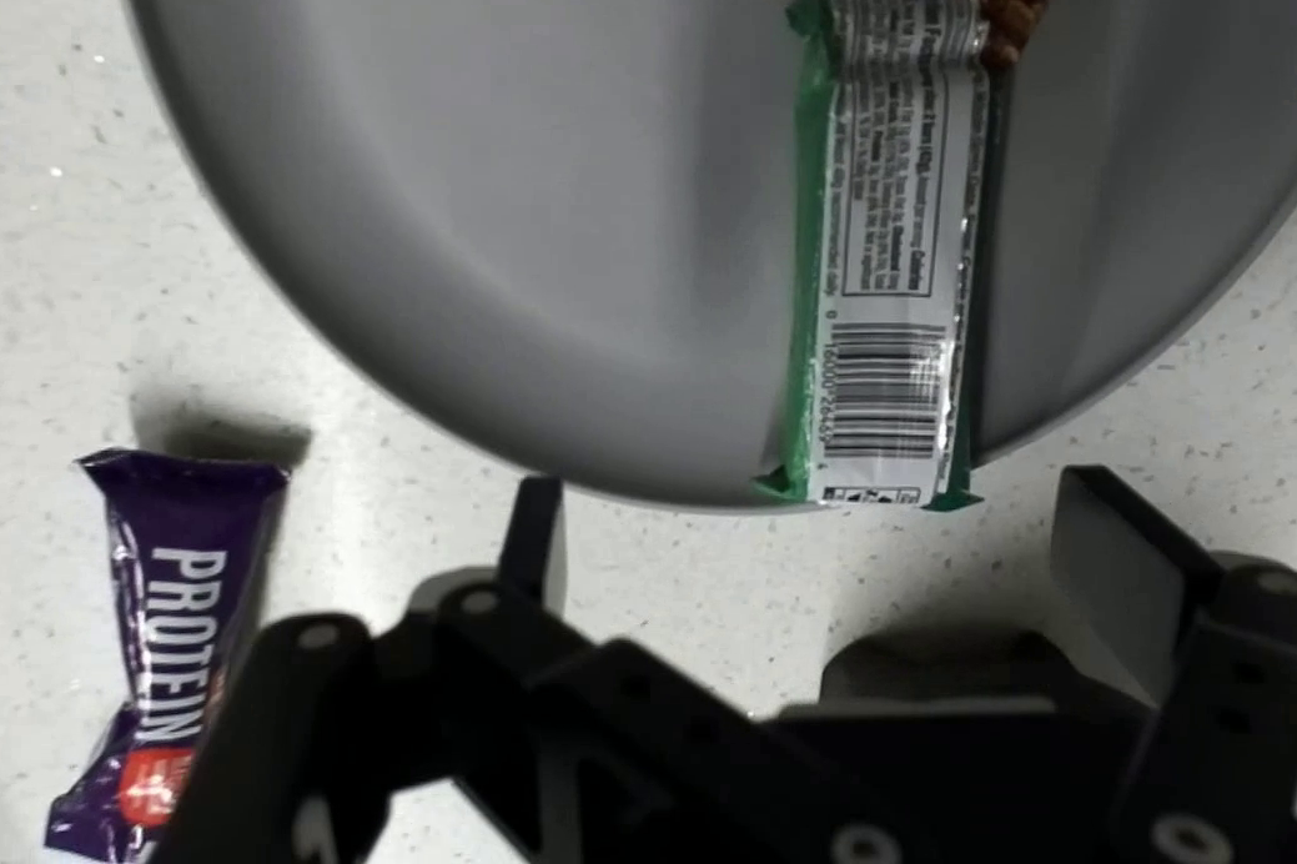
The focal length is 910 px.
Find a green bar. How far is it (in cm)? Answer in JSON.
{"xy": [889, 252], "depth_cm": 19.8}
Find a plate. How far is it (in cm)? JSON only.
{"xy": [507, 191], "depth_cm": 21.8}
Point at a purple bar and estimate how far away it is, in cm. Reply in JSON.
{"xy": [169, 641], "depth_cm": 23.7}
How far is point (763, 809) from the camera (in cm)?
7.3
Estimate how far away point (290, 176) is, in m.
0.210
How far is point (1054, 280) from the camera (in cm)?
22.5
